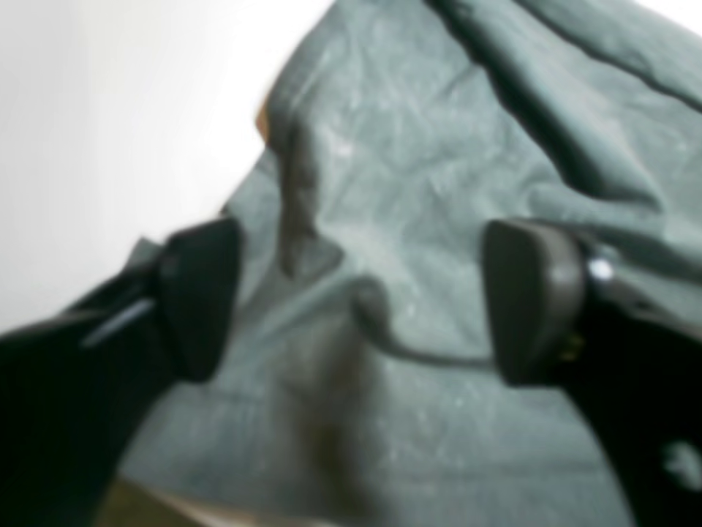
The estimated depth of the point at x=6, y=106 from the camera is 187 mm.
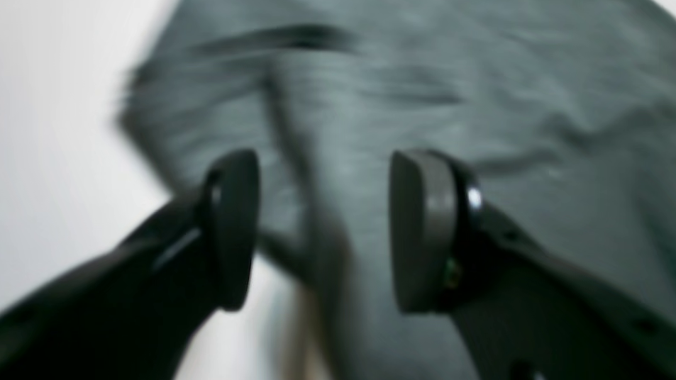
The estimated depth of the t-shirt at x=506, y=81 from the camera is 214 mm.
